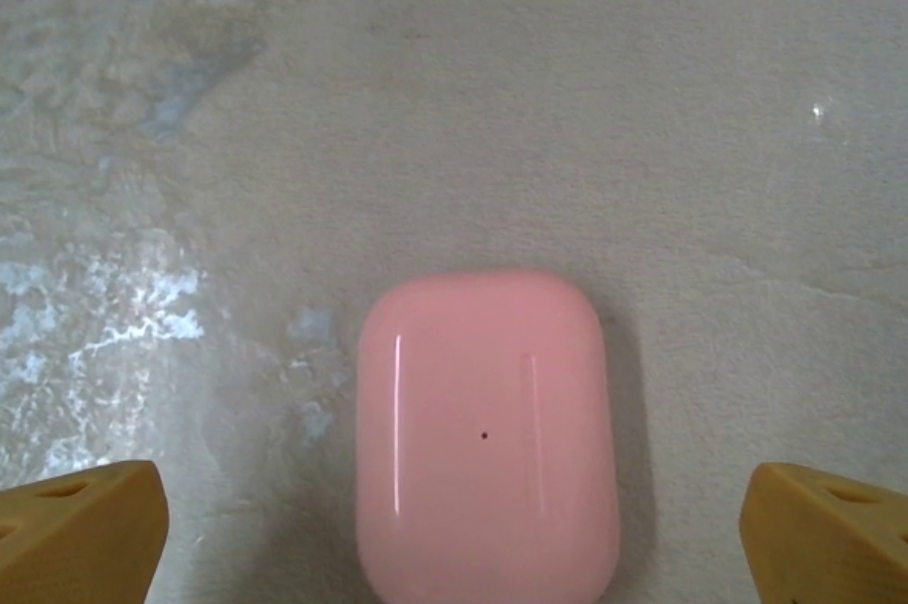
**How far are the tips of the gripper jaws from the pink case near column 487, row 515, in centimeters? Digits only.**
0.7

